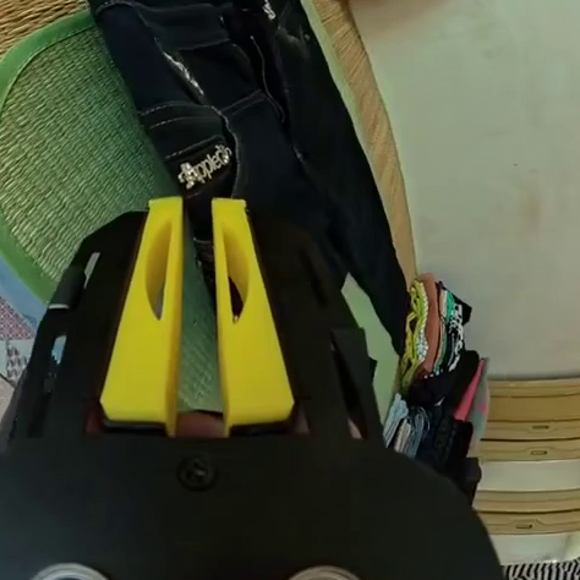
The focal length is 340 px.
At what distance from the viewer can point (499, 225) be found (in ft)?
4.592

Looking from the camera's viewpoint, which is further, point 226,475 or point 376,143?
point 376,143

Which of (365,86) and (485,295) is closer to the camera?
(365,86)

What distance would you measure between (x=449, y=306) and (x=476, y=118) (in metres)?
0.801

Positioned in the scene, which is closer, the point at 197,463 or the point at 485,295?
the point at 197,463

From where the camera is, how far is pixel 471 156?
123.2cm

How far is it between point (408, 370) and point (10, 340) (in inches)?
58.13

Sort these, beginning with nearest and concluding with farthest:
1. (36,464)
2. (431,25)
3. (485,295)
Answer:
(36,464), (431,25), (485,295)

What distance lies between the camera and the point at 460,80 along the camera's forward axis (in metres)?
1.036

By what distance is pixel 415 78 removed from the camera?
42.89 inches

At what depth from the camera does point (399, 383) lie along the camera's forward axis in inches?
58.20

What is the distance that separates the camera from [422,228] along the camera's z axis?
60.79 inches

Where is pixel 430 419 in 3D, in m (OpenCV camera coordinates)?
(0.559, 0.511, 1.301)

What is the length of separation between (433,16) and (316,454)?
53.20 inches

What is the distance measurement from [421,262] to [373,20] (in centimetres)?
110.4

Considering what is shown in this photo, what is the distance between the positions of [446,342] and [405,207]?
595mm

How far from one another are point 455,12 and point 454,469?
1562 millimetres

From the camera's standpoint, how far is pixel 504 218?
1.365 metres

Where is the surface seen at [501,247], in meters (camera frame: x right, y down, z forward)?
(0.982, -0.143, 1.471)

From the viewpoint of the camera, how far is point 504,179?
1245 millimetres

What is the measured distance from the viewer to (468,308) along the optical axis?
5.143 ft

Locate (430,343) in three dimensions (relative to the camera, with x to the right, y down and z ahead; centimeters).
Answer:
(59.4, 23.7, 144.2)

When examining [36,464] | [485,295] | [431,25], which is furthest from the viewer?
[485,295]
